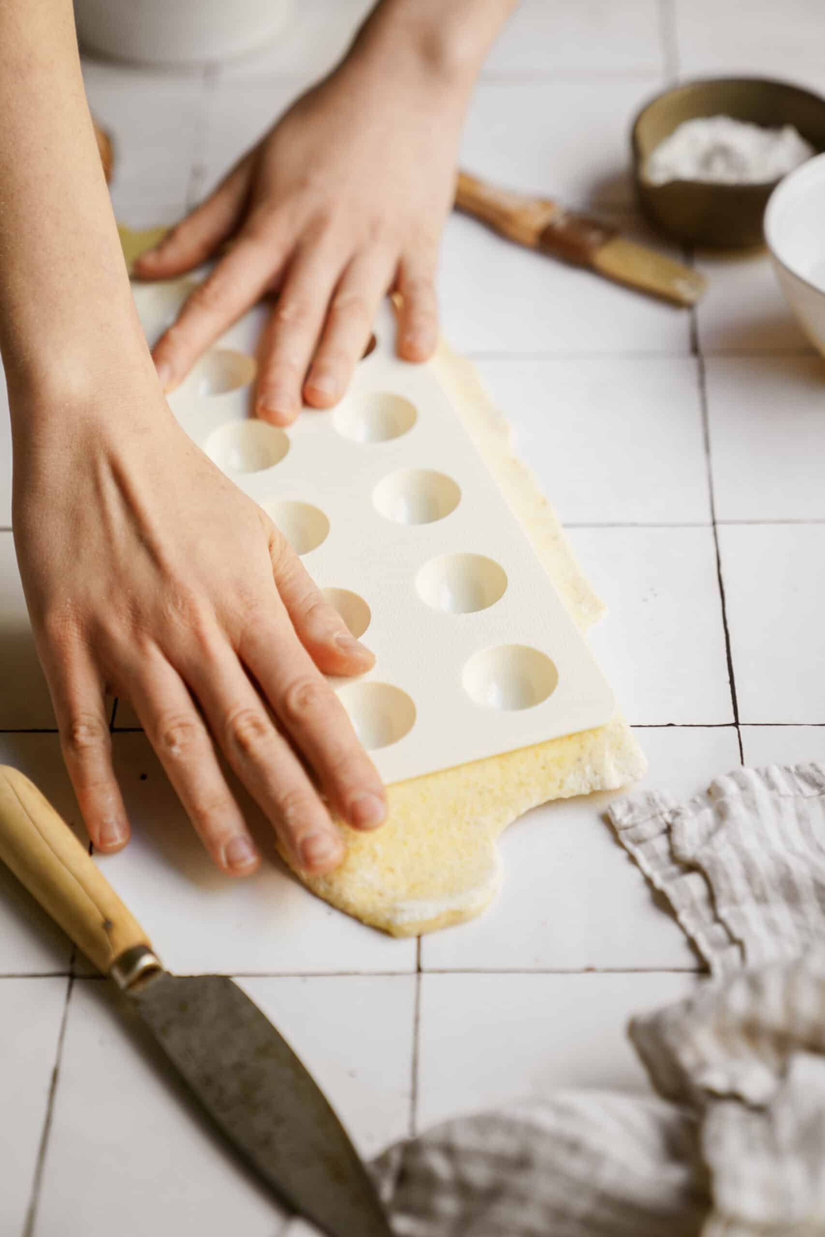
the white ravioli mold z-depth	670 mm
